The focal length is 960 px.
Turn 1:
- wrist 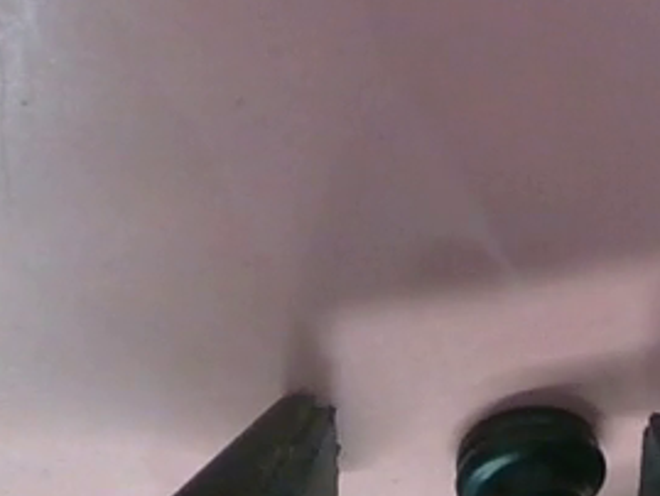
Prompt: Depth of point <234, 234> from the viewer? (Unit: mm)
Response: approximately 83 mm

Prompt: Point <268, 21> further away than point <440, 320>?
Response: no

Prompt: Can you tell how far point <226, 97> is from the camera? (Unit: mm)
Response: approximately 74 mm

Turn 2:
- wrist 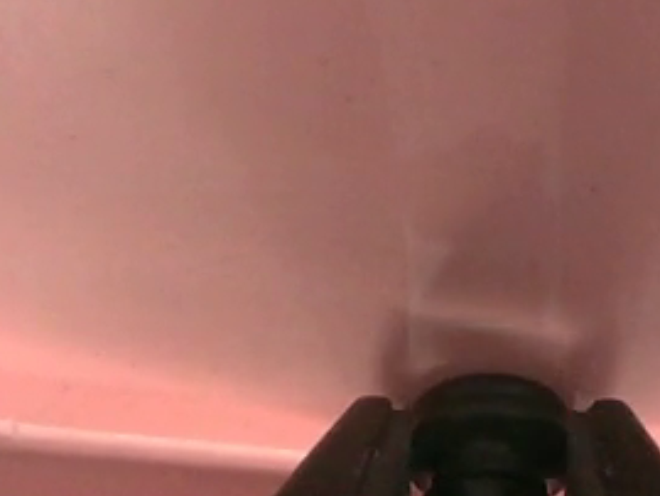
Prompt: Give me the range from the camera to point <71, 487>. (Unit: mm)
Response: approximately 110 mm

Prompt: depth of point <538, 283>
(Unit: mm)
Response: approximately 87 mm

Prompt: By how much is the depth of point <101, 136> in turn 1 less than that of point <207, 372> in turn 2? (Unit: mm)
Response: 24 mm

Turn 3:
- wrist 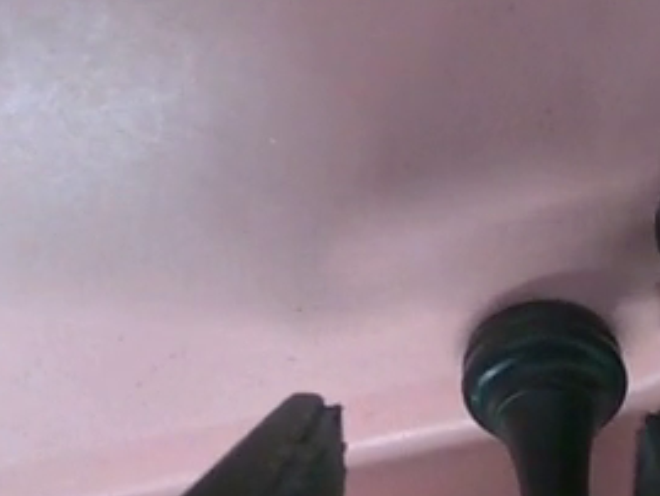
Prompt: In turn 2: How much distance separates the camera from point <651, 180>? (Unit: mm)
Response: approximately 77 mm

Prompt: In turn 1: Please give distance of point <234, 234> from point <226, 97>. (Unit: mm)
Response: approximately 14 mm

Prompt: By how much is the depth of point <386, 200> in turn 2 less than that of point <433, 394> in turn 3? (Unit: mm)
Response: 38 mm

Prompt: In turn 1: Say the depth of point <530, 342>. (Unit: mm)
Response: approximately 93 mm

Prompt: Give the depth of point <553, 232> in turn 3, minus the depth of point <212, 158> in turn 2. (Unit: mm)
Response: 22 mm

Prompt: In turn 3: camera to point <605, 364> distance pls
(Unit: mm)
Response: approximately 106 mm

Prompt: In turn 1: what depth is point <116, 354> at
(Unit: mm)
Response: approximately 94 mm

